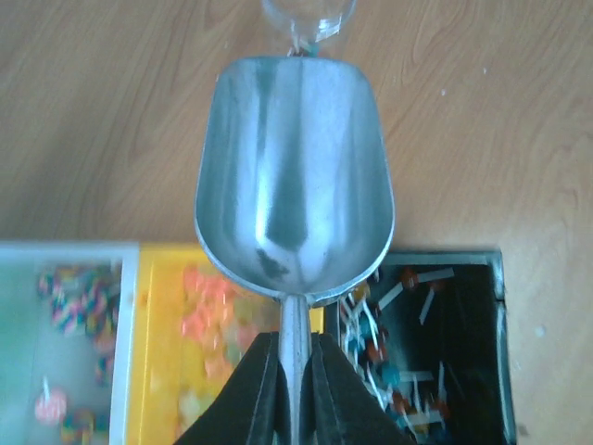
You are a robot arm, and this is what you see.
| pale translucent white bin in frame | yes |
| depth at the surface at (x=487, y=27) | 35.2 centimeters |
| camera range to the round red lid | not in frame |
